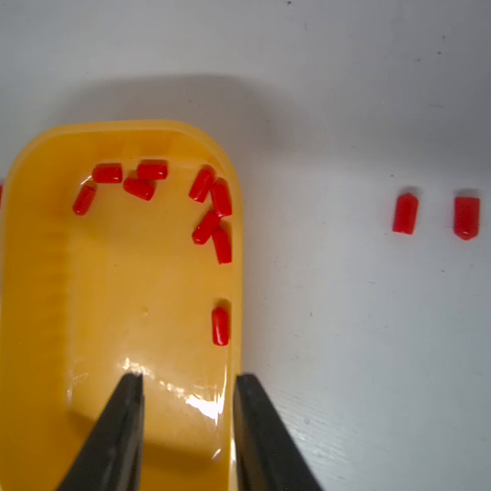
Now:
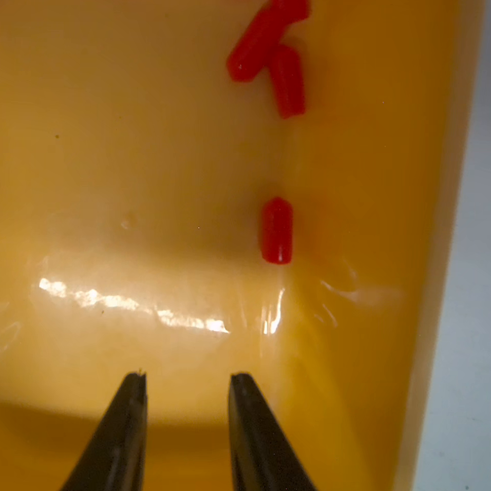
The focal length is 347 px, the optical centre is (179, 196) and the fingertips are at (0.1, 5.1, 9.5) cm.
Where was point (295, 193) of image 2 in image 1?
[228, 304]
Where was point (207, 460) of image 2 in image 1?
[181, 475]
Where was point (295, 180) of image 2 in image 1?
[227, 297]
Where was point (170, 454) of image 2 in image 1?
[160, 466]
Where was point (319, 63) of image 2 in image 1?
[236, 237]
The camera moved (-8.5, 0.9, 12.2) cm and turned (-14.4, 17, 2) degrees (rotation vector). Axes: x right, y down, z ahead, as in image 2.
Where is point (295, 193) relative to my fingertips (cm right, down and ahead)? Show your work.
In image 1: (228, 304)
Lens distortion: small
Corrected for the turn = (228, 304) rotated by (14.4, -17, -2) degrees = (126, 213)
Shift in x = 126 - 295 = -169 px
Pixels from centre = 126 - 179 = -53 px
Depth = (focal length * move right - pixels from centre * move ahead) / shift = (347 * (-8.5) - (-53) * 12.2) / (-169) = (-2949.5 - (-646.6)) / (-169) = -2302.9 / (-169) = 13.6 cm
Right of the camera = (x - centre x) * depth / focal length = (295 - 179) * 13.6 / 347 = 4.5 cm
Down from the camera = (y - centre y) * depth / focal length = (193 - 196) * 13.6 / 347 = -0.1 cm
From the fingertips = (right, down, depth) - fingertips = (4.5, -0.1, 13.6) - (0.1, 5.1, 9.5) = (4.4, -5.2, 4.1) cm
Between the fingers? no
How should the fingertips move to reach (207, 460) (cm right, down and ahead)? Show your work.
In image 1: (181, 475)
Lens distortion: small
Corrected for the turn = (181, 475) rotated by (14.4, -17, -2) degrees = (90, 362)
Shift in x = 90 - 207 = -117 px
Pixels from centre = 90 - 179 = -89 px
Depth = (focal length * move right - pixels from centre * move ahead) / shift = (347 * (-8.5) - (-89) * 12.2) / (-117) = (-2949.5 - (-1085.8)) / (-117) = -1863.7 / (-117) = 15.9 cm
Right of the camera ≈ 1.3 cm
Down from the camera ≈ 11.3 cm
From the fingertips = (right, down, depth) - fingertips = (1.3, 11.3, 15.9) - (0.1, 5.1, 9.5) = (1.2, 6.2, 6.4) cm
Between the fingers? no
